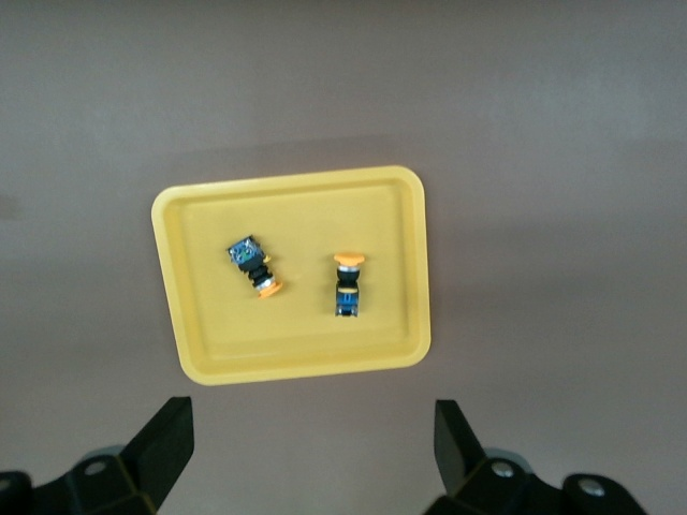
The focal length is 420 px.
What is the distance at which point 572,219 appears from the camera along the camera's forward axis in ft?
1.79

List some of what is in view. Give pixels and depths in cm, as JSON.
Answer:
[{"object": "tray", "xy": [203, 332], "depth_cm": 56.8}]

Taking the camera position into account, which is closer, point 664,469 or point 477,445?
point 477,445

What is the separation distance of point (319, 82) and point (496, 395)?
19.42 inches

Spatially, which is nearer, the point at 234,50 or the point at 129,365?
the point at 234,50

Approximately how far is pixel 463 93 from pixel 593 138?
0.586ft

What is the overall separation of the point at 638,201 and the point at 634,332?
0.19 metres

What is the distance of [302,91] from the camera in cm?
50.2

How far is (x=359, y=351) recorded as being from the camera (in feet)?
1.89

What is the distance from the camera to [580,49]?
1.641ft

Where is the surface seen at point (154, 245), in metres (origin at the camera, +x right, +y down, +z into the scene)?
(-0.250, -0.018, 0.539)

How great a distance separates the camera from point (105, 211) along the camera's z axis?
52.7cm

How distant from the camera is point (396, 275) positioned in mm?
558

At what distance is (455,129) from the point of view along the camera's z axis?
517mm

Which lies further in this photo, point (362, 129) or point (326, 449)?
point (326, 449)

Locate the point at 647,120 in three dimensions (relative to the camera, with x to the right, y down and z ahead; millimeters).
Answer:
(382, -176, 521)

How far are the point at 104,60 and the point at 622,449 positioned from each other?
35.13 inches

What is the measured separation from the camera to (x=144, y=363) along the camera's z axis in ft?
1.89
